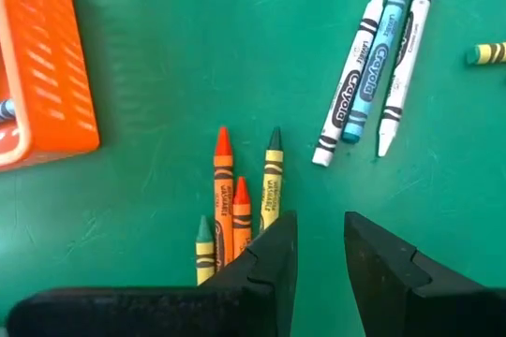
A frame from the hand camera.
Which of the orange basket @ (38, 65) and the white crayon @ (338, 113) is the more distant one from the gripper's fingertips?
The orange basket.
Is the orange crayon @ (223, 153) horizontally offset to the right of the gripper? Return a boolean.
False
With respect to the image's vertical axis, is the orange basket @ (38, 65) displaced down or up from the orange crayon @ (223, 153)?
Up.
